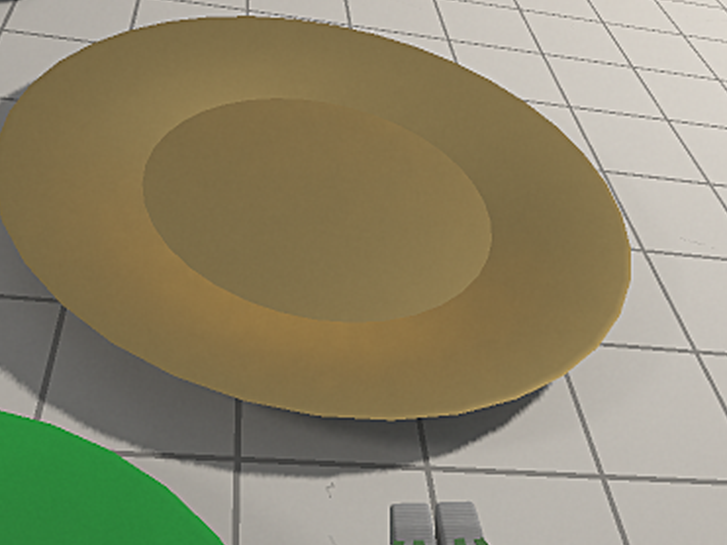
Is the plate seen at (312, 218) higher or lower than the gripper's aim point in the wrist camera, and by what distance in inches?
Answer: up: 1.3
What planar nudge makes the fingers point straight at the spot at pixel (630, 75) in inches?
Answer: right: 5.7, up: 3.9
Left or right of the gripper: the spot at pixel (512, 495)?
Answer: right
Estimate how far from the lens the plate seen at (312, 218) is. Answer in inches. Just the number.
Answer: 14.0
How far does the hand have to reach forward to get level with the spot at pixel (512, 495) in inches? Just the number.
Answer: 4.6
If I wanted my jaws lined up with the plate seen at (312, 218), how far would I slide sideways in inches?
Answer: left: 1.3
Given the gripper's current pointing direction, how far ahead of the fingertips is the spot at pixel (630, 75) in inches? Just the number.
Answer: 15.0
